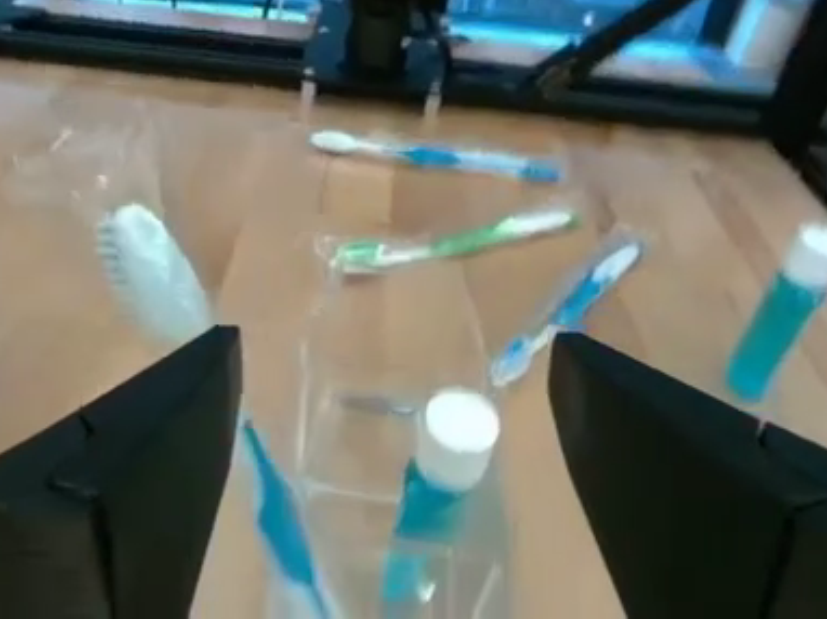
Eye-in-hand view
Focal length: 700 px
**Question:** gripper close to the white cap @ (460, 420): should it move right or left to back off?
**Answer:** Left.

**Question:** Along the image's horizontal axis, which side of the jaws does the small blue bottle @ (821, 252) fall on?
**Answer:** Right.

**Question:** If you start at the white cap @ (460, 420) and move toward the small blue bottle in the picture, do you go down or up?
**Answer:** Up.

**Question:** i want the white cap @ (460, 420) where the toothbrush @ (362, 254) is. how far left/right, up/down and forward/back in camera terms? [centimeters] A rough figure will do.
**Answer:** Left 2 centimetres, then up 4 centimetres, then forward 22 centimetres.

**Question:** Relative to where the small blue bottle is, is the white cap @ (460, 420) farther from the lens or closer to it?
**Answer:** Closer.

